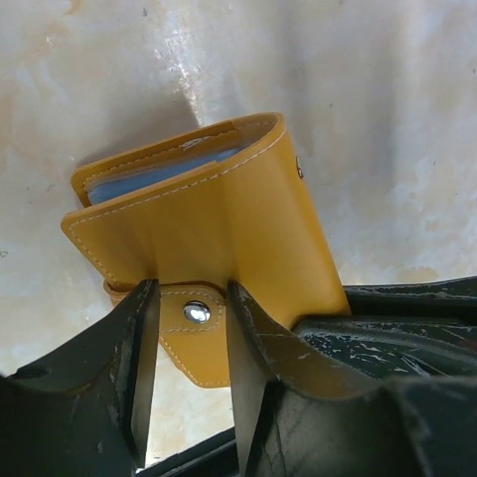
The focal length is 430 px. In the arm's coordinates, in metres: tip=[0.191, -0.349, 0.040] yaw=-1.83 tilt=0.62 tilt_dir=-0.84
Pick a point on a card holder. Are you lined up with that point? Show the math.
Card holder: pixel (209, 224)
Spot straight below the gripper: (188, 294)
Offset right in the picture ≈ 0.002 m
Offset up in the picture ≈ 0.029 m
Picture right, in the arm's axes = (cos(yaw), sin(yaw)) = (cos(-1.83), sin(-1.83)) = (-0.256, -0.967)
Picture up, in the arm's axes = (-sin(yaw), cos(yaw)) = (0.967, -0.256)
Move = offset right × picture right + offset up × picture up = 0.002 × (-0.256, -0.967) + 0.029 × (0.967, -0.256) = (0.028, -0.009) m
Goal = tip + move = (0.191, -0.349) + (0.028, -0.009) = (0.219, -0.358) m
Distance to move = √(0.028² + (-0.009)²) = 0.029 m
Lined up (within 0.02 m)? 0.029 ≥ 0.02, so no
